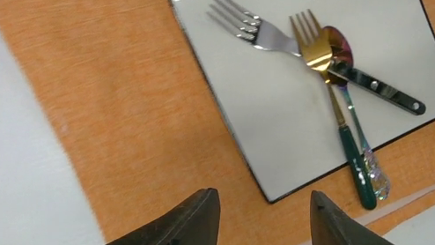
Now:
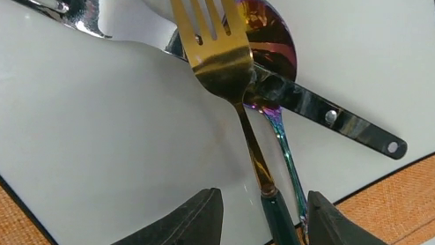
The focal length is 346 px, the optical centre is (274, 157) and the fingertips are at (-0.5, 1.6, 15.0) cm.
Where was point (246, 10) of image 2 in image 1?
[328, 31]
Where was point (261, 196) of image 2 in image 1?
[338, 127]
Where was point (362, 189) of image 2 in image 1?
[401, 136]
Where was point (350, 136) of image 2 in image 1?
[386, 96]
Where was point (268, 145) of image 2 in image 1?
[340, 102]
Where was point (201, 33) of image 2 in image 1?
[307, 43]
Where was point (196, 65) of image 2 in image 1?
[307, 54]
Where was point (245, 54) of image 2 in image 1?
[328, 53]
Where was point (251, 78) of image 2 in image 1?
[330, 64]
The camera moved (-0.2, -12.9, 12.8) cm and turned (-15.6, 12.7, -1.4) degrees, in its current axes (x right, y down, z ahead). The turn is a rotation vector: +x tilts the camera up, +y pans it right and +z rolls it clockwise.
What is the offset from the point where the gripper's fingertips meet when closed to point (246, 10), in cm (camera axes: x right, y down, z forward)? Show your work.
In image 1: (328, 31)
Lens distortion: small
With the camera's turn undone = (328, 31) rotated by (15.6, -12.7, 1.4) degrees = (257, -88)
Disparity in y = -88 - 10 = -98 px
Pixels from centre = -88 - 157 = -245 px
Depth = (focal length * move down - pixels from centre * move ahead) / disparity = (346 * (-12.9) - (-245) * 12.8) / (-98) = (-4463.4 - (-3136)) / (-98) = -1327.4 / (-98) = 13.5 cm
Right of the camera = (x - centre x) * depth / focal length = (246 - 274) * 13.5 / 346 = -1.1 cm
Down from the camera = (y - centre y) * depth / focal length = (10 - 157) * 13.5 / 346 = -5.7 cm
From the fingertips = (right, down, depth) - fingertips = (-1.1, -5.7, 13.5) - (-0.5, 1.6, 15.0) = (-0.6, -7.3, -1.5) cm
Between the fingers? no
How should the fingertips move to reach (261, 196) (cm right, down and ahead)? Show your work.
In image 1: (338, 127)
Lens distortion: small
With the camera's turn undone = (338, 127) rotated by (15.6, -12.7, 1.4) degrees = (264, 29)
Disparity in y = 29 - 196 = -167 px
Pixels from centre = 29 - 157 = -128 px
Depth = (focal length * move down - pixels from centre * move ahead) / disparity = (346 * (-12.9) - (-128) * 12.8) / (-167) = (-4463.4 - (-1638.4)) / (-167) = -2825 / (-167) = 16.9 cm
Right of the camera = (x - centre x) * depth / focal length = (261 - 274) * 16.9 / 346 = -0.6 cm
Down from the camera = (y - centre y) * depth / focal length = (196 - 157) * 16.9 / 346 = 1.9 cm
From the fingertips = (right, down, depth) - fingertips = (-0.6, 1.9, 16.9) - (-0.5, 1.6, 15.0) = (-0.1, 0.3, 1.9) cm
Between the fingers? maybe
